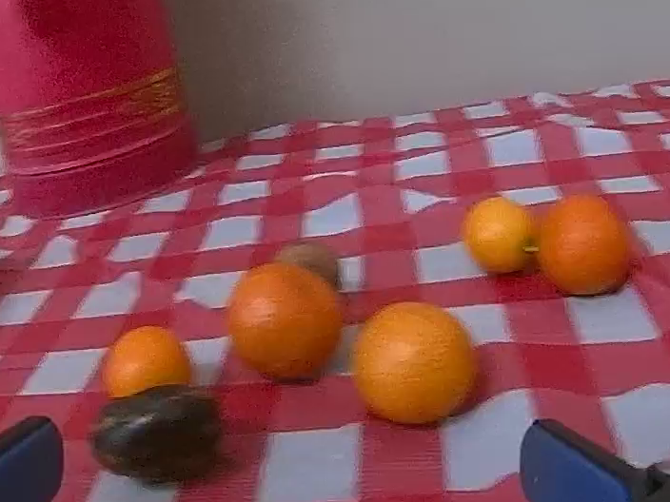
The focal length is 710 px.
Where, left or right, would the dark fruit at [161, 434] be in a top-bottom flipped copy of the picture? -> left
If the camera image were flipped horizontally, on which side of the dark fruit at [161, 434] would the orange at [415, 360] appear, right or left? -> left
